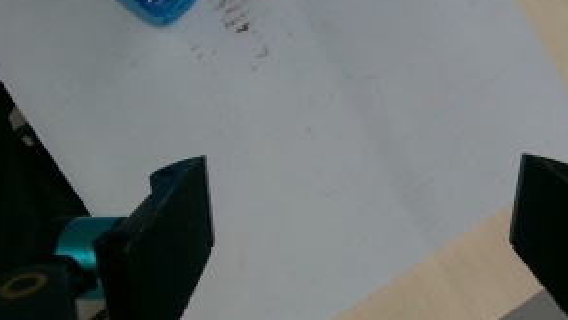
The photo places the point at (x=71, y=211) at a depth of 18.9 inches.
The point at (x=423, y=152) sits 17.2 inches from the camera.
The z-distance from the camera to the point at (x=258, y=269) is 17.6 inches.
